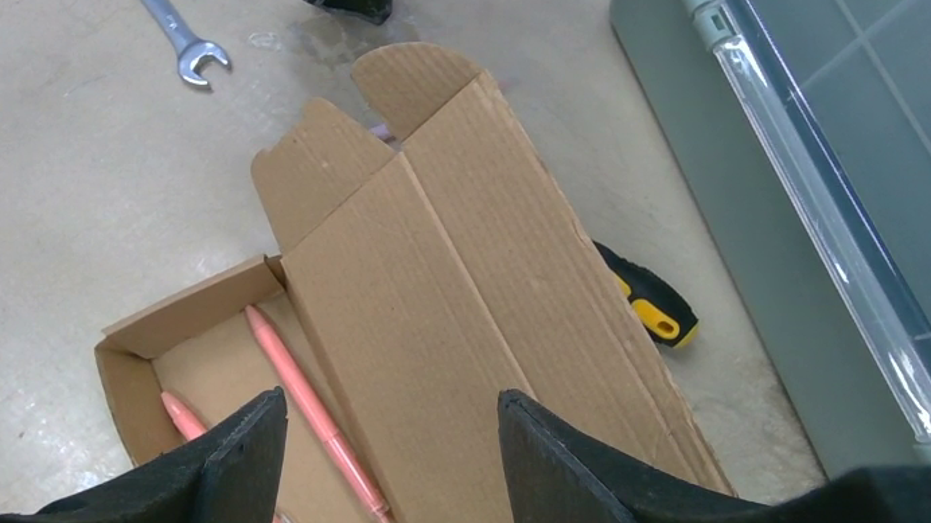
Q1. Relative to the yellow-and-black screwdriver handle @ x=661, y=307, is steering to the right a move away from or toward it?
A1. Toward.

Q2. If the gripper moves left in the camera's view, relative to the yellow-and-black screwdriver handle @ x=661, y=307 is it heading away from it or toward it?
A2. Away from it.

